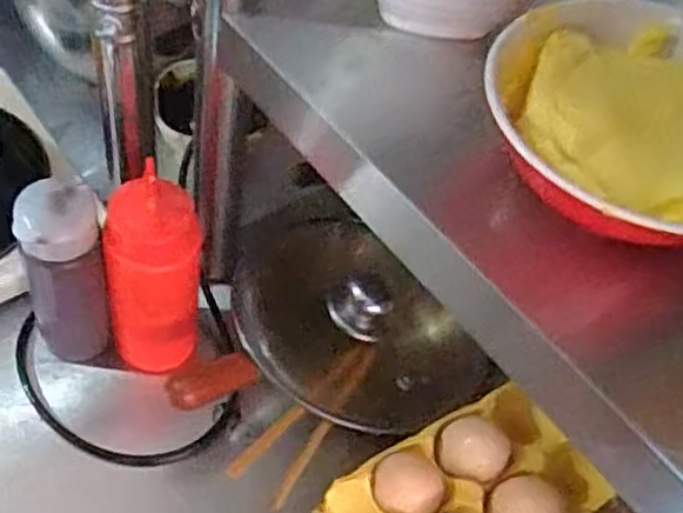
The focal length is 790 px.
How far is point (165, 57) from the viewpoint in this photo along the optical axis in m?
0.74

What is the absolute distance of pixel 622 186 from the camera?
1.193 feet

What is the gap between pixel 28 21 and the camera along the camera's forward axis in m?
0.76

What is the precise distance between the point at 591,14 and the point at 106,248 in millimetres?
303

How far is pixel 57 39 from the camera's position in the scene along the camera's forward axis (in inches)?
29.70

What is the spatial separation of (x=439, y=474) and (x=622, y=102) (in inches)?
9.19

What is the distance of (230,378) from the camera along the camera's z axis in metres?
0.52

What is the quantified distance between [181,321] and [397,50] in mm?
229

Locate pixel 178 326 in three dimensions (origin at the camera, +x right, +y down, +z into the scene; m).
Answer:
(-0.117, 0.050, 0.545)

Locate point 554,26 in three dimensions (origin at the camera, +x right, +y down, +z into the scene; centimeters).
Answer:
(10.1, -11.2, 41.5)

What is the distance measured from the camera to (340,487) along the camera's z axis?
0.49 meters

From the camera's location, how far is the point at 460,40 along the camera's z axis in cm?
47.3

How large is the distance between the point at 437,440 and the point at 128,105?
0.984 ft

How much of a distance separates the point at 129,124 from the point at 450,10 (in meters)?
0.23

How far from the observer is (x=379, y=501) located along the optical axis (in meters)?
0.48

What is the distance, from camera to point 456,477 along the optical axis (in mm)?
500

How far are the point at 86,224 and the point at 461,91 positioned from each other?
0.24 metres

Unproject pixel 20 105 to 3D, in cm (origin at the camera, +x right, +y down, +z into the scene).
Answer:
(-29.3, -13.8, 68.8)
